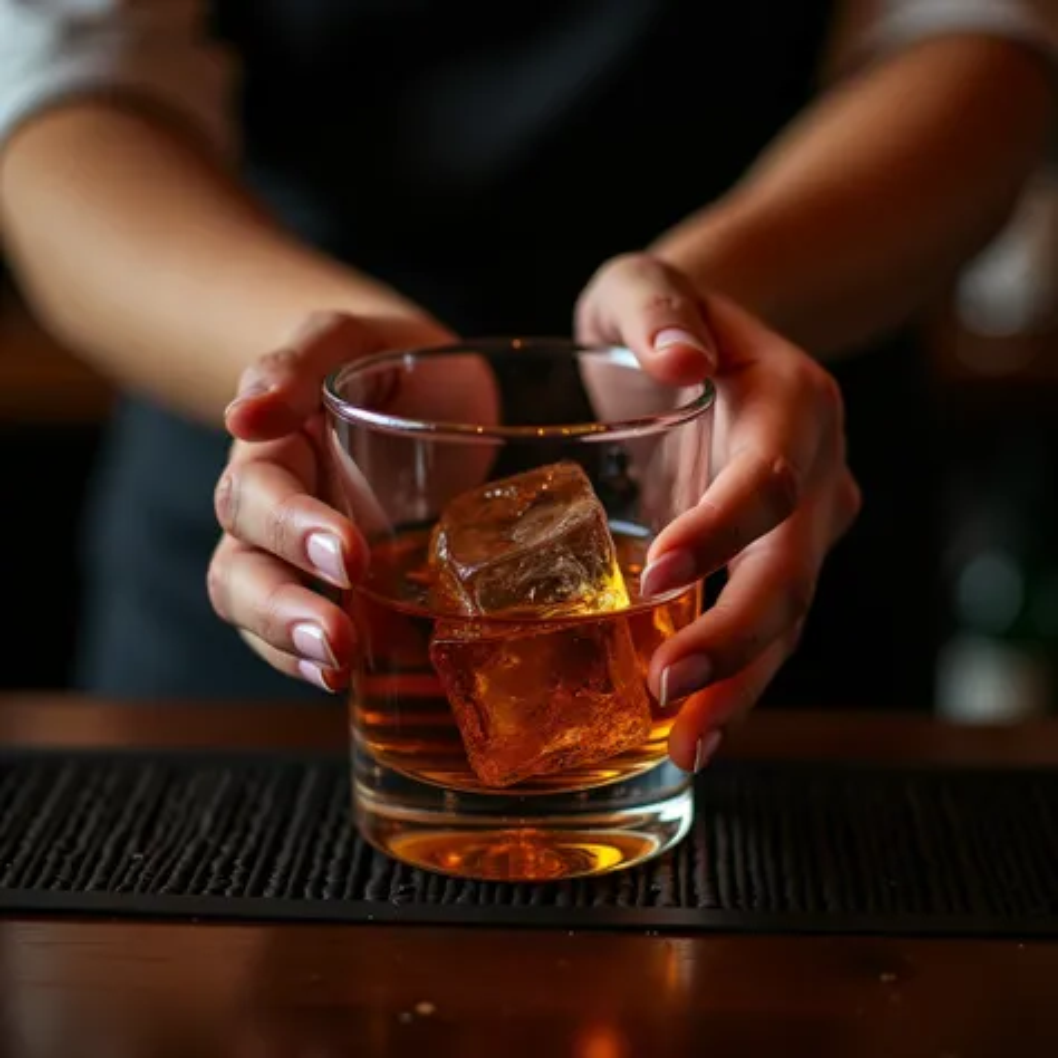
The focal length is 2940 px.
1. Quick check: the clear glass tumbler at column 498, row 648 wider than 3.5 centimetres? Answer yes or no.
Yes.
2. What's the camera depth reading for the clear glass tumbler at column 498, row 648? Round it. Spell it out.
Fifty-nine centimetres.
